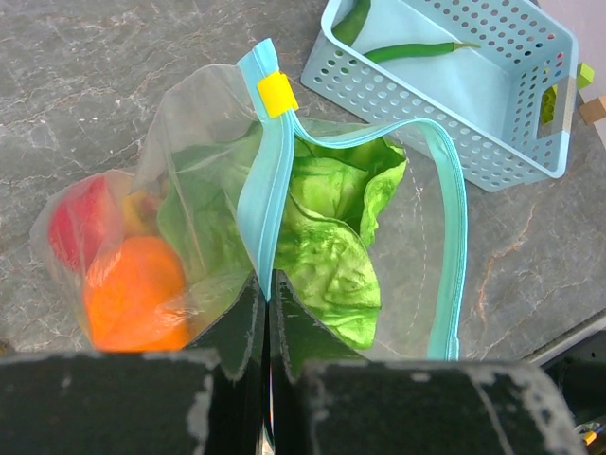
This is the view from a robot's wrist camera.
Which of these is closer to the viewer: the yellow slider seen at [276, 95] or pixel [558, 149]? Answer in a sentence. The yellow slider seen at [276, 95] is nearer the lens.
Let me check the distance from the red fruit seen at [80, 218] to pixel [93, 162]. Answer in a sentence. It comes to 65mm.
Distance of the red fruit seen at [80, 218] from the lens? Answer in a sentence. That's 295mm.
